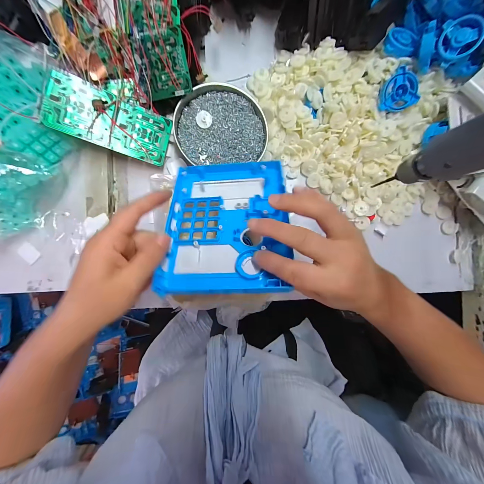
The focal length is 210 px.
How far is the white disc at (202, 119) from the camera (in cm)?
32.0
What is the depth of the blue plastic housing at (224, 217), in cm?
23.8
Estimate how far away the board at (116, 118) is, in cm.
28.8
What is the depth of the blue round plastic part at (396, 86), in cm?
30.9
